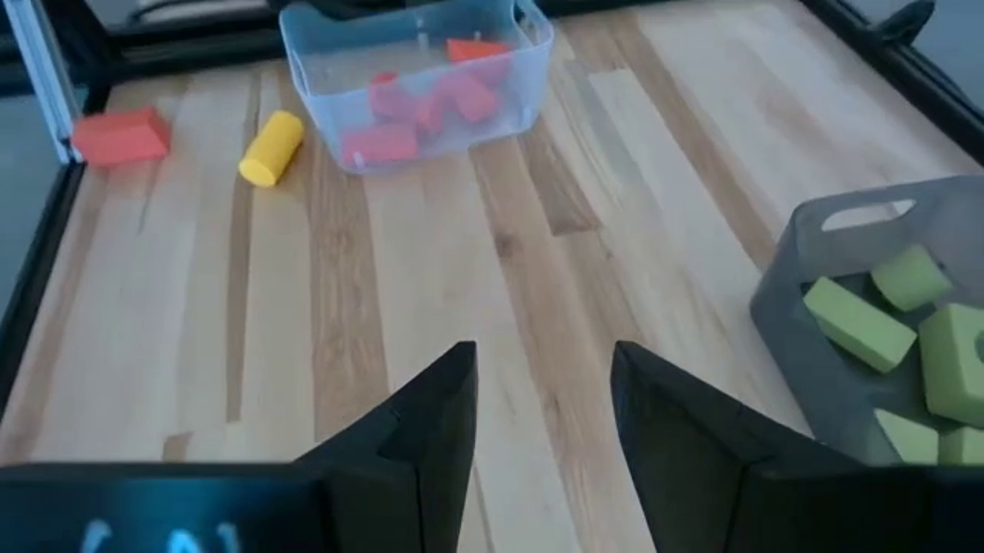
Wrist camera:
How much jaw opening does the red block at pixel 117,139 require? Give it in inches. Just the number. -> 1.5
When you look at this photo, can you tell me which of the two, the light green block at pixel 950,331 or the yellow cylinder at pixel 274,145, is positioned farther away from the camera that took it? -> yellow cylinder
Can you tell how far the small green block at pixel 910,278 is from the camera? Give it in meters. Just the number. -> 0.314
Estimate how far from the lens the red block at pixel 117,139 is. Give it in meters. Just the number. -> 0.405
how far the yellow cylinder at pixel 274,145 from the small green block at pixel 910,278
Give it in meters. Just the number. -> 0.464
